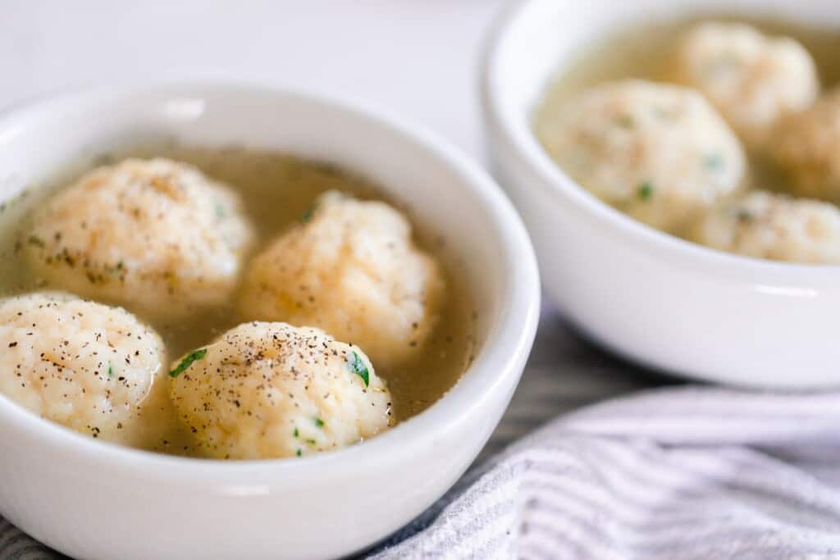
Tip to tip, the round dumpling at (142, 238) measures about 4.6 cm.
